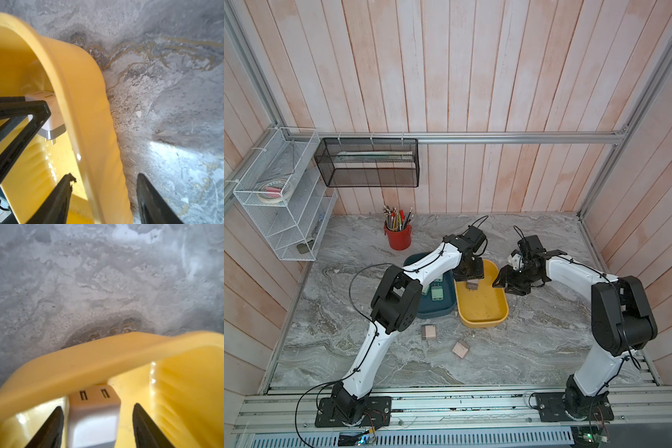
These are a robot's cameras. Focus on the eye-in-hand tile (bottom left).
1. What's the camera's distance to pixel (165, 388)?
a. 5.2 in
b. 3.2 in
a
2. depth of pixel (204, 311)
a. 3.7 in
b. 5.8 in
b
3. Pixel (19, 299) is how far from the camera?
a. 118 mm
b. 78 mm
b
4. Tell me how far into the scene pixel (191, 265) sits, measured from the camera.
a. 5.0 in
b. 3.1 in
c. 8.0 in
a
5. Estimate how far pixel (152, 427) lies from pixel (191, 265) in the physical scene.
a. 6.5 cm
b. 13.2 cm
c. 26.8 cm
b
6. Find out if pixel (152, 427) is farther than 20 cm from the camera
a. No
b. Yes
a
